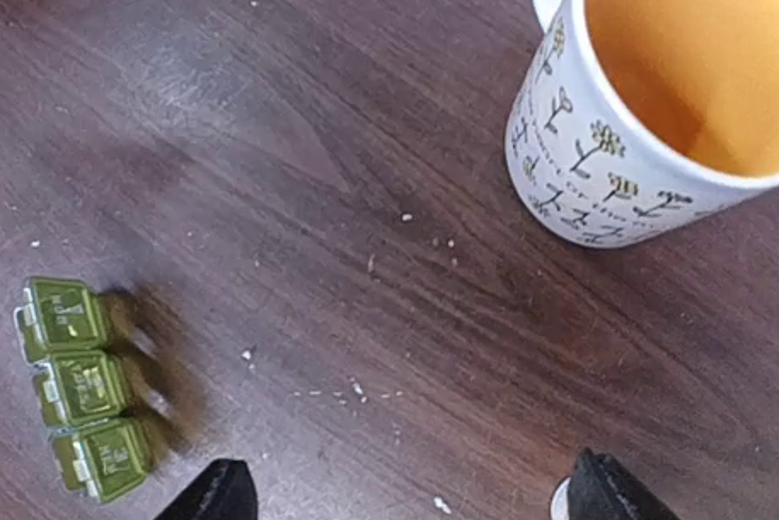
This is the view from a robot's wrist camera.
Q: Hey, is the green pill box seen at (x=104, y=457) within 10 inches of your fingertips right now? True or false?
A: True
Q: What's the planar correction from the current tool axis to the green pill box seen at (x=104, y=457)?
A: Left by 4.4 inches, down by 3.0 inches
